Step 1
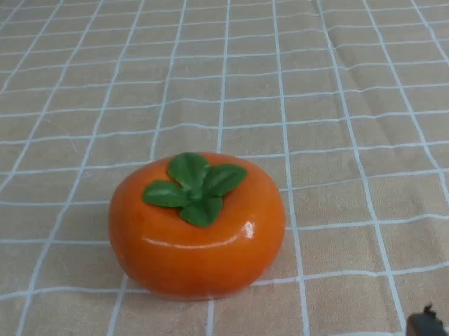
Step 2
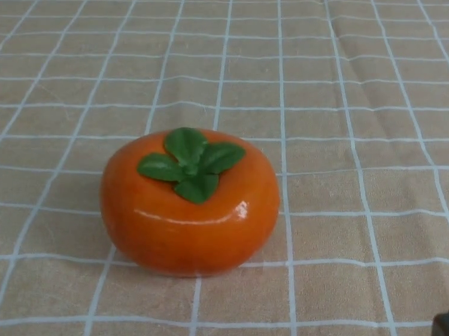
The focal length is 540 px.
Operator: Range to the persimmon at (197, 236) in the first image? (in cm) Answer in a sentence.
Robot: The estimated depth of the persimmon at (197, 236) in the first image from the camera is 25.2 cm.
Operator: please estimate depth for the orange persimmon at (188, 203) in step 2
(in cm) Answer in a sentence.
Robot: The orange persimmon at (188, 203) in step 2 lies at roughly 25.0 cm from the camera.
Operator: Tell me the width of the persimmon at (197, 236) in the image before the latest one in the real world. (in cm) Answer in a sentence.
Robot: The width across the persimmon at (197, 236) in the image before the latest one works out to 8.8 cm.
